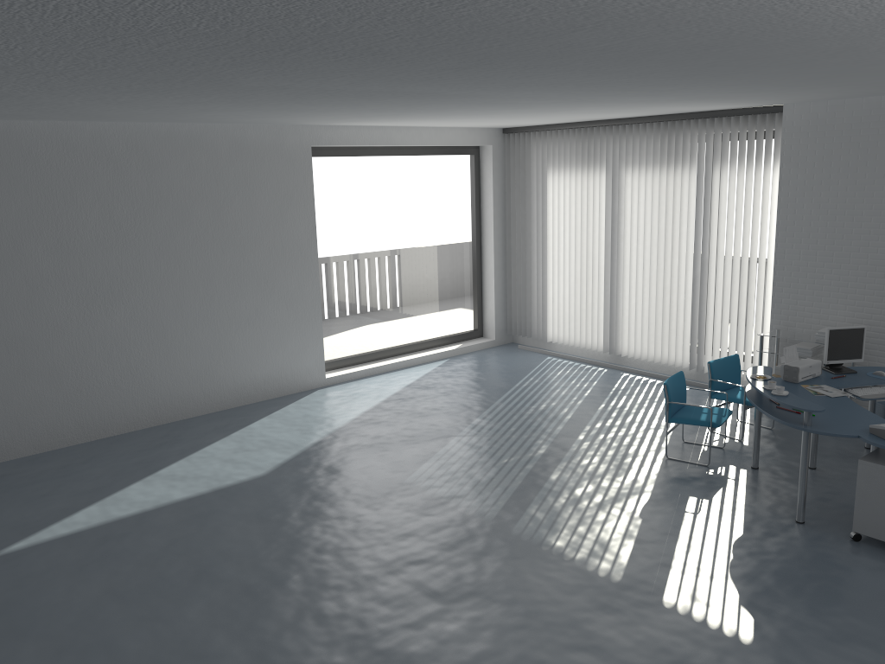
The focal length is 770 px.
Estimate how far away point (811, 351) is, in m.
7.901
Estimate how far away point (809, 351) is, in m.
7.895
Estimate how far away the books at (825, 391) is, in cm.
631.4
